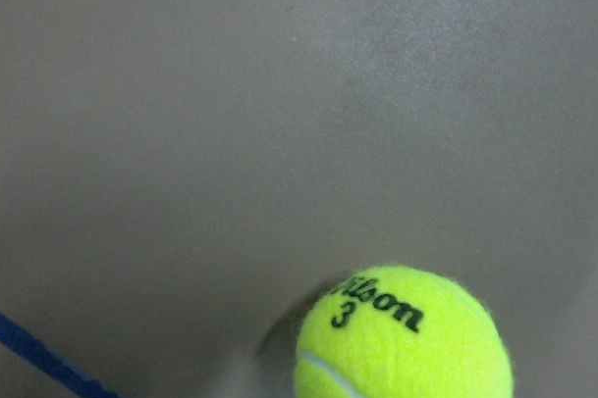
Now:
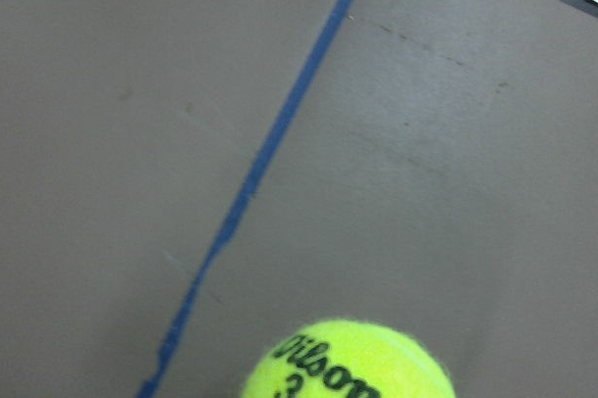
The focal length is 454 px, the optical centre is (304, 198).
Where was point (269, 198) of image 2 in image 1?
out of view
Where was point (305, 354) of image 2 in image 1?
moved
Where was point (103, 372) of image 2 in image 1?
out of view
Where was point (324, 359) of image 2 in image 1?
moved
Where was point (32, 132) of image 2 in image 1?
out of view
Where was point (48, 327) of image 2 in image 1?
out of view
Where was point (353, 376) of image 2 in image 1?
moved
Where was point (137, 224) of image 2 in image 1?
out of view
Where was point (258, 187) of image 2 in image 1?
out of view
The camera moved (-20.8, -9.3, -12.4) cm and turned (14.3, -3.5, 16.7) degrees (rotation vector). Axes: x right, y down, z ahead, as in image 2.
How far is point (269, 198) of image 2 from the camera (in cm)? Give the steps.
Match in image 1: out of view, so can't triangulate
Estimated depth ~ 33.0 cm
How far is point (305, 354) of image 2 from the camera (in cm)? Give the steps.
Match in image 1: it moved, so can't triangulate
Estimated depth ~ 13.0 cm
